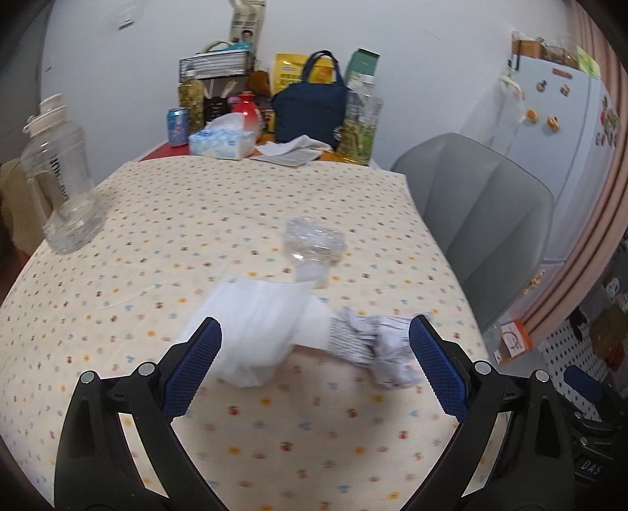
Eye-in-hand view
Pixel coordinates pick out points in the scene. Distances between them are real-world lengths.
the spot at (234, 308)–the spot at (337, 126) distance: 56.1 cm
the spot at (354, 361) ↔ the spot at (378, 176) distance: 44.7 cm
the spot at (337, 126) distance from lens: 57.6 cm
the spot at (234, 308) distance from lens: 17.7 cm
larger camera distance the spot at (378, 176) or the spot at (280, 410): the spot at (378, 176)
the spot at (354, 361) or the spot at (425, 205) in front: the spot at (354, 361)
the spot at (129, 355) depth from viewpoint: 15.1 cm
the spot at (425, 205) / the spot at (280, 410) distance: 61.9 cm
